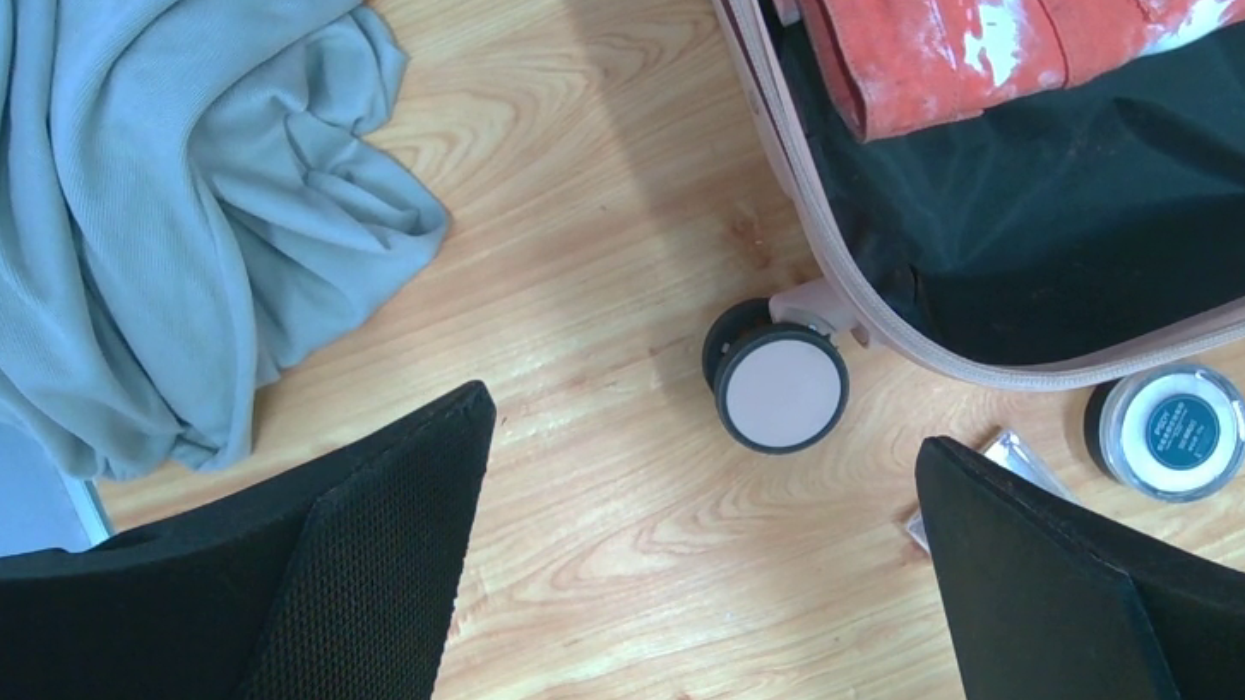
the wheel at (774, 370) real width = 7 cm
the wheel at (774, 370) depth from viewpoint = 29 cm
